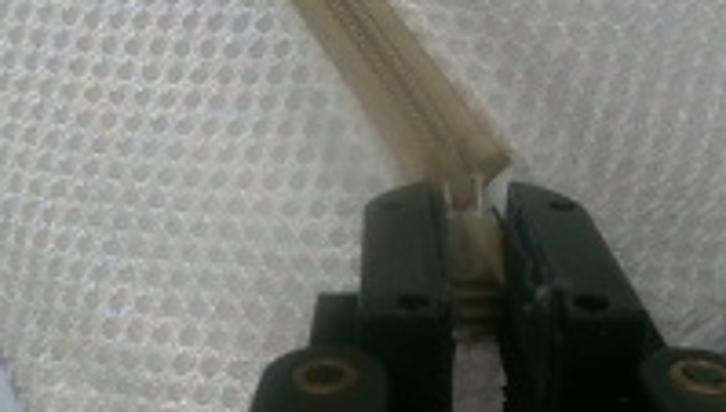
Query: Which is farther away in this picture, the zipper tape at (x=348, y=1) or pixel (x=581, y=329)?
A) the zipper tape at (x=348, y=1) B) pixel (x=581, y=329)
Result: A
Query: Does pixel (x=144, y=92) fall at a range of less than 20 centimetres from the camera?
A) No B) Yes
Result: B
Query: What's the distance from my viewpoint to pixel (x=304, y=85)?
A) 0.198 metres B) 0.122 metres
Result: B
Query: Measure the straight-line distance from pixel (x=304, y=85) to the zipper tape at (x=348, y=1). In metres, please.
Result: 0.017 metres
